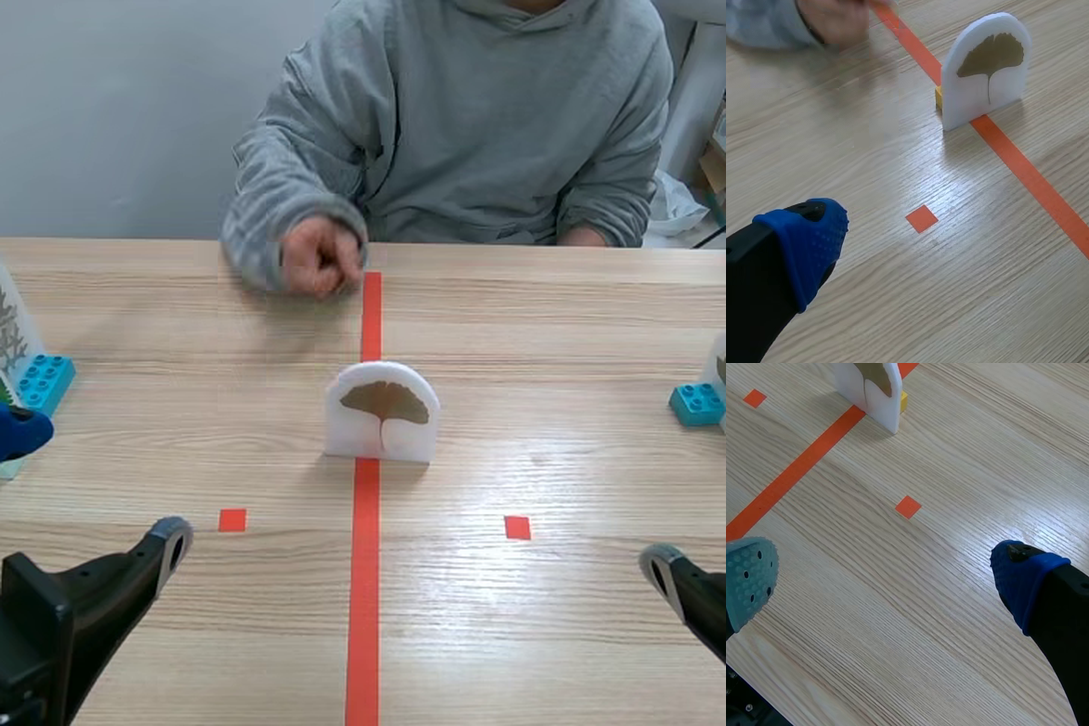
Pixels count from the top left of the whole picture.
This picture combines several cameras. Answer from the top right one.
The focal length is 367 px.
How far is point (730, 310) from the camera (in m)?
0.070
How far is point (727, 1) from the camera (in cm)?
36.8
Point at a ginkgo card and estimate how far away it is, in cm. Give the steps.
Location: (986, 67)
Edge pixels: (941, 85), (1031, 44)
Size in pixels = sqrt((1031 - 941)^2 + (85 - 44)^2) = 99 px
Actual size ≈ 8.3 cm
Distance from the camera = focal length * actual size / size in pixels = 367 * 8.3 / 99 = 30.8 cm
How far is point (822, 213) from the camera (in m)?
0.096
